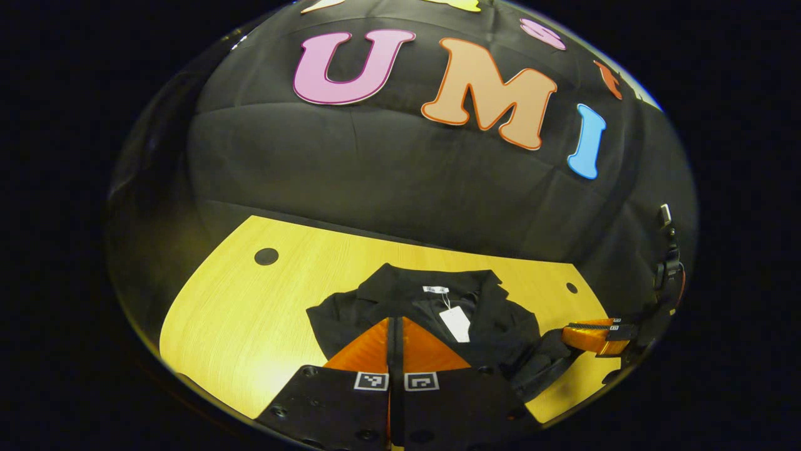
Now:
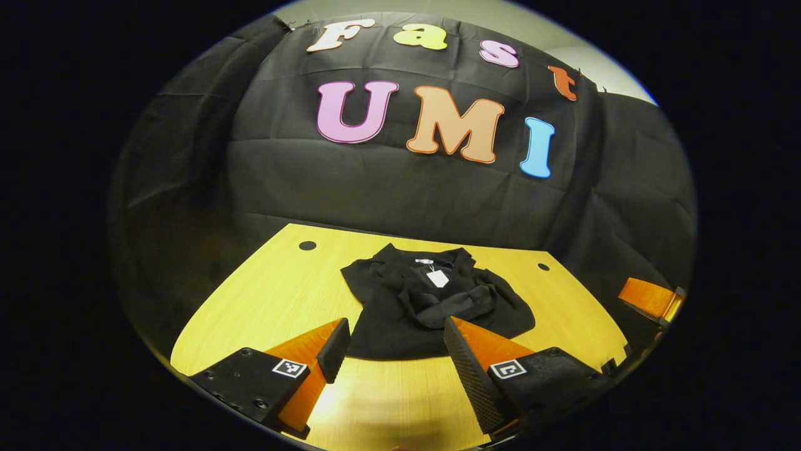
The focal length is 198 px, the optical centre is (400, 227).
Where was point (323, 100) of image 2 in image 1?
[306, 55]
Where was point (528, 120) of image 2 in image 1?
[580, 107]
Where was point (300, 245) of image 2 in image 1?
[257, 256]
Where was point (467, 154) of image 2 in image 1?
[507, 134]
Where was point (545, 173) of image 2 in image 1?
[592, 173]
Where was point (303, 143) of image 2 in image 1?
[274, 109]
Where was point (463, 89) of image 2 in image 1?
[505, 54]
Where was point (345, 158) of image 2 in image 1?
[327, 125]
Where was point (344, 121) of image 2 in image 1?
[330, 76]
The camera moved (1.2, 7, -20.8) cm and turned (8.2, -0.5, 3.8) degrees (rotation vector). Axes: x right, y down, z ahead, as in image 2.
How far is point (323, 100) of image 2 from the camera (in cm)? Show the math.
Same point in image 1: (306, 55)
Lens distortion: too large to triangulate
Estimated depth: about 53.4 cm
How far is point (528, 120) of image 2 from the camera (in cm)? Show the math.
Same point in image 1: (580, 107)
Lens distortion: too large to triangulate
Estimated depth: about 53.7 cm
